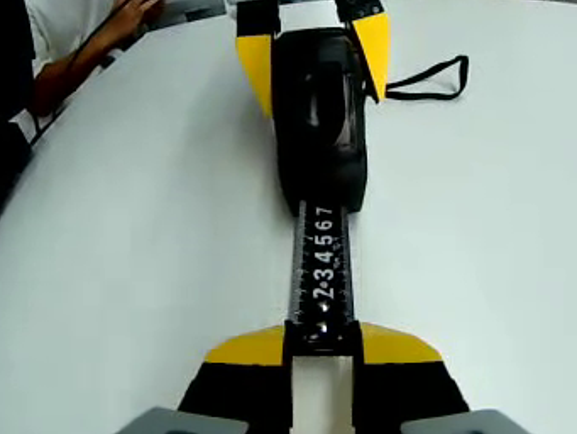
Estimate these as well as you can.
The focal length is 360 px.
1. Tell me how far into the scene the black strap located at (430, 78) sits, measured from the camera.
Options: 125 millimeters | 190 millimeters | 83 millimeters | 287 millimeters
287 millimeters
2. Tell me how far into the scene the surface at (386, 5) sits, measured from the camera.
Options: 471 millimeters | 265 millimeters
471 millimeters
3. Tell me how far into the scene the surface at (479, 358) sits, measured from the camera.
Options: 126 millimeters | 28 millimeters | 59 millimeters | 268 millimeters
126 millimeters
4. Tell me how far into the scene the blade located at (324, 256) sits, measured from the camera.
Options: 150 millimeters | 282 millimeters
150 millimeters
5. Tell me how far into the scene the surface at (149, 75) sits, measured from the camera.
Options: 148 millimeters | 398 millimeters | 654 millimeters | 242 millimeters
398 millimeters
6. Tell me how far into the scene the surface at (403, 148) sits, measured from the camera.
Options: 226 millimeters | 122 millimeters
226 millimeters
